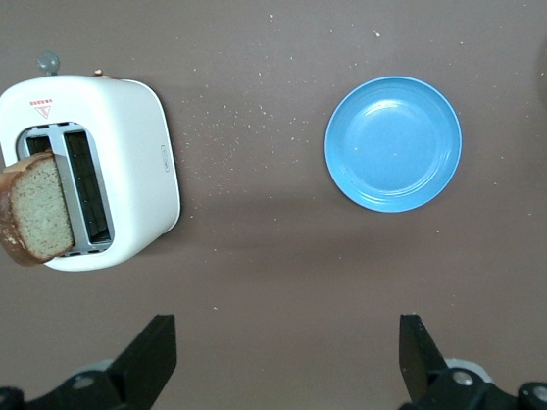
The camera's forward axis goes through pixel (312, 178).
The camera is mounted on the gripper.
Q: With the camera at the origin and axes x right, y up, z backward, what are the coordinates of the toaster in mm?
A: (-226, 55, -409)
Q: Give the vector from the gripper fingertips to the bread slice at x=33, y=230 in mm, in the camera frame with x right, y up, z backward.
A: (-266, 10, -208)
